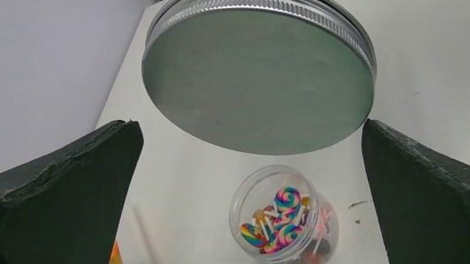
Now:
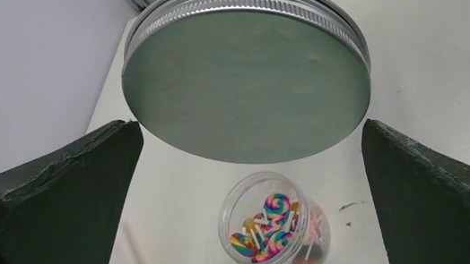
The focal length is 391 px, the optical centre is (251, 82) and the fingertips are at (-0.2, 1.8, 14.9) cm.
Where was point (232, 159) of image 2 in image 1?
[243, 149]
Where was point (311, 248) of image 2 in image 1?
[320, 243]
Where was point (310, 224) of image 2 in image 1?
[320, 219]
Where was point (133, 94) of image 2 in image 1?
[151, 80]
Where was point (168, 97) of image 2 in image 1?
[183, 85]
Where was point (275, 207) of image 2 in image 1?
[286, 200]
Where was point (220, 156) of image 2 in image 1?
[231, 145]
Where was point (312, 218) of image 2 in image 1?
[322, 214]
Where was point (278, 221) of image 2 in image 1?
[288, 214]
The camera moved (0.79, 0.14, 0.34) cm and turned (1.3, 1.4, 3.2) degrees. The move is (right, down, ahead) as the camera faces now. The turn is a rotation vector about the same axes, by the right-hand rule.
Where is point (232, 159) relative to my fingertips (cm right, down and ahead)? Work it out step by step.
Same point in image 1: (243, 149)
Lens distortion: small
Without the rotation = (243, 149) rotated by (-1.3, -1.4, -3.2) degrees = (237, 159)
Disparity in x = 237 − 232 = 5 px, too small to triangulate
Depth by eye ≈ 16.1 cm
Right of the camera = (x − centre x) × depth / focal length = (232 − 251) × 16.1 / 391 = -0.8 cm
Down from the camera = (y − centre y) × depth / focal length = (159 − 82) × 16.1 / 391 = 3.2 cm
Offset = (right, down, depth) − fingertips = (-0.8, 3.2, 16.1) − (-0.2, 1.8, 14.9) = (-0.6, 1.4, 1.2) cm
Between the fingers? maybe
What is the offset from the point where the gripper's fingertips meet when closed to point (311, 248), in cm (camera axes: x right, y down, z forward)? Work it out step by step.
Same point in image 1: (320, 243)
Lens distortion: small
Without the rotation = (320, 243) rotated by (-1.3, -1.4, -3.2) degrees = (320, 249)
Disparity in x = 320 − 311 = 9 px, too small to triangulate
Depth by eye ≈ 33.3 cm
Right of the camera = (x − centre x) × depth / focal length = (311 − 251) × 33.3 / 391 = 5.1 cm
Down from the camera = (y − centre y) × depth / focal length = (248 − 82) × 33.3 / 391 = 14.1 cm
Offset = (right, down, depth) − fingertips = (5.1, 14.1, 33.3) − (-0.2, 1.8, 14.9) = (5.3, 12.3, 18.4) cm
Between the fingers? no
